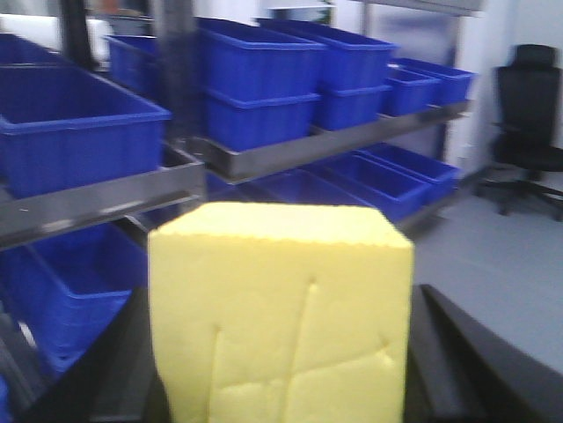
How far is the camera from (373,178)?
2733mm

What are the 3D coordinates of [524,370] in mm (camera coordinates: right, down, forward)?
(41, 29, 74)

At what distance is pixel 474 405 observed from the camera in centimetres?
7.6

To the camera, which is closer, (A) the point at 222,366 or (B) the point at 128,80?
(A) the point at 222,366

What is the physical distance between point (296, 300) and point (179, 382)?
28 millimetres

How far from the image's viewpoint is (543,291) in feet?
9.325

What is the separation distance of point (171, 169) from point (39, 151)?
0.978ft

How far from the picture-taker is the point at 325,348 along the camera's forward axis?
0.285 ft

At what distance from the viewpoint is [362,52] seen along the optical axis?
1546mm

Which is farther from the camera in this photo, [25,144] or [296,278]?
[25,144]

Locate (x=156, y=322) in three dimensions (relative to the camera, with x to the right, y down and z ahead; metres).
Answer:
(-0.024, 0.024, 0.085)

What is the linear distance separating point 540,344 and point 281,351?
277.7cm

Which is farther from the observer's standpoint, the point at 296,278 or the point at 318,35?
the point at 318,35

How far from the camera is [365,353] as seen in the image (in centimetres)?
8.7

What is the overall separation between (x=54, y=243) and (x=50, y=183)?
779mm

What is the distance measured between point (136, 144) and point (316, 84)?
722mm

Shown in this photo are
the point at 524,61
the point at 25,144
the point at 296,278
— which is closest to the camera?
the point at 296,278

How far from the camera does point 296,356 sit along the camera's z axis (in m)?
0.087

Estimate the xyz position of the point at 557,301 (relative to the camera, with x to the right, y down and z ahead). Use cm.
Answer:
(171.4, 65.0, 272.3)

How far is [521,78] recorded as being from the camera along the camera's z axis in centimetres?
410.1

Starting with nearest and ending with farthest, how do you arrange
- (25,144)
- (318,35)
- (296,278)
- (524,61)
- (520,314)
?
(296,278) → (25,144) → (318,35) → (520,314) → (524,61)

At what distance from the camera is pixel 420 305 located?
0.333 ft

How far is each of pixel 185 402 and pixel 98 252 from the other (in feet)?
5.671
